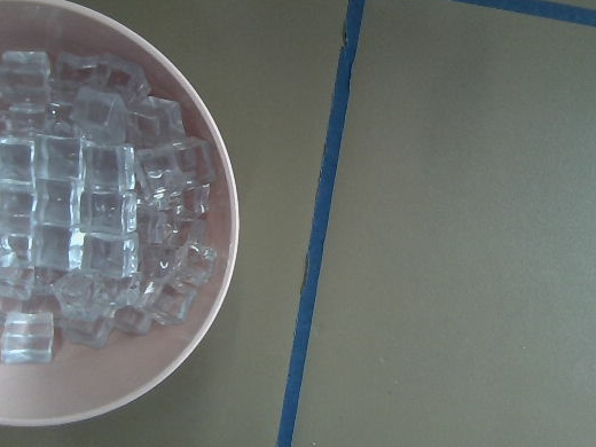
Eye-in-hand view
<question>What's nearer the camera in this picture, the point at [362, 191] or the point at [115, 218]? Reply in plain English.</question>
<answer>Looking at the point at [362, 191] and the point at [115, 218], the camera sits closer to the point at [115, 218].</answer>
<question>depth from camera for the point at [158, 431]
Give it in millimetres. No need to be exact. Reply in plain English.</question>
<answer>The point at [158, 431] lies at roughly 364mm from the camera.</answer>
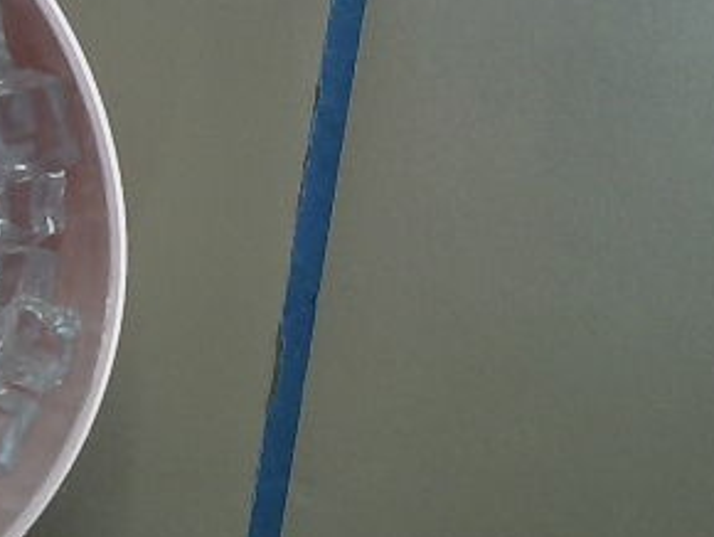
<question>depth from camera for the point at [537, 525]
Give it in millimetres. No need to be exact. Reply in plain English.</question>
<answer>The point at [537, 525] lies at roughly 358mm from the camera.</answer>
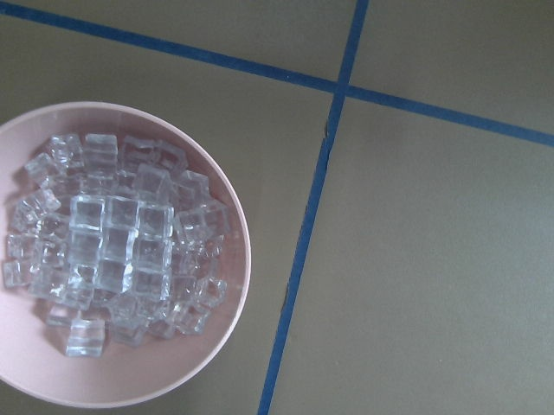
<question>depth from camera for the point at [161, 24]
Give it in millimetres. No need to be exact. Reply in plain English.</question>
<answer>The point at [161, 24] lies at roughly 339mm from the camera.</answer>
